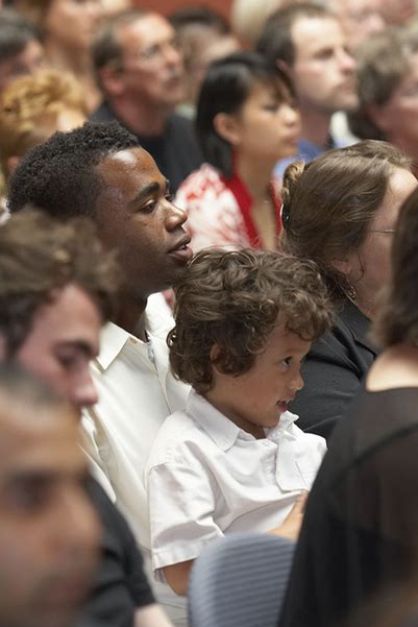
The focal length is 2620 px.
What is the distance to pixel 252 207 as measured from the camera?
7.70 m

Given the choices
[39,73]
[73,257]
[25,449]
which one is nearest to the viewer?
[25,449]

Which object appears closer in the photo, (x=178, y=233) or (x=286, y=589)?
(x=286, y=589)

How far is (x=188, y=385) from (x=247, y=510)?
499mm

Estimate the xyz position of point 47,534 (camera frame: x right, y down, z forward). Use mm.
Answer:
(-144, 196, 2323)

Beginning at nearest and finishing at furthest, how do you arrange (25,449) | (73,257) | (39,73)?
(25,449)
(73,257)
(39,73)

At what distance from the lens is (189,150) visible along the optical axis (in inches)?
368

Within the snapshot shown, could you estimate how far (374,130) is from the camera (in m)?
8.95

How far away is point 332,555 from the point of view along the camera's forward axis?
325cm

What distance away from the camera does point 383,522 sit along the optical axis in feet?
10.4

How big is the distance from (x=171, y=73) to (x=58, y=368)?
637cm

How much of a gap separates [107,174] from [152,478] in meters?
0.73

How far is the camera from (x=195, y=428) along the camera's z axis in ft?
14.6

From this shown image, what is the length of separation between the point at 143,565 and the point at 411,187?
1.68m

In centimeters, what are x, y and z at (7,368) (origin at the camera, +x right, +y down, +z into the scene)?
(-20, 5, 257)

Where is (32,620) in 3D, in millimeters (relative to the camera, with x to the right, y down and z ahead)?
(-156, 272, 2317)

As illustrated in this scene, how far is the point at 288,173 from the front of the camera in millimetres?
5271

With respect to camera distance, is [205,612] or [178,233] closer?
[205,612]

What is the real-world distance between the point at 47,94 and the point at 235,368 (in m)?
2.91

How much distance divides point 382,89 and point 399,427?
5763mm

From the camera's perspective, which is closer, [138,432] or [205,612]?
[205,612]

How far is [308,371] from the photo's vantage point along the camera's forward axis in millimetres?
4887

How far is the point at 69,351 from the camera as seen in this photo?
125 inches
